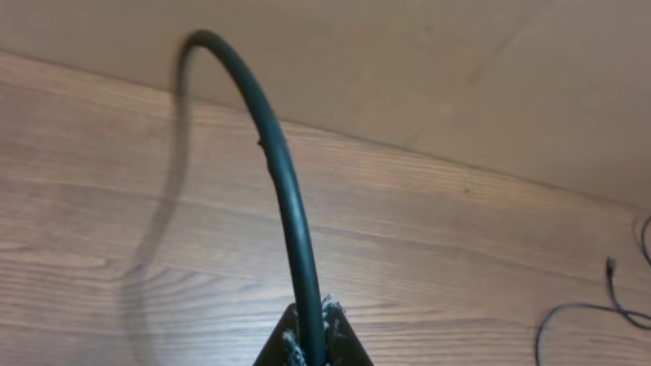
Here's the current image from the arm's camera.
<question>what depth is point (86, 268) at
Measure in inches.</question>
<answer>I'd estimate 18.7in.</answer>
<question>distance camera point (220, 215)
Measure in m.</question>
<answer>0.555m, roughly.</answer>
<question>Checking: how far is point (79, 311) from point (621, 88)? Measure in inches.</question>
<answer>Approximately 28.3in.</answer>
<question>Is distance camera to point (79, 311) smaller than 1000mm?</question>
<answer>Yes.</answer>
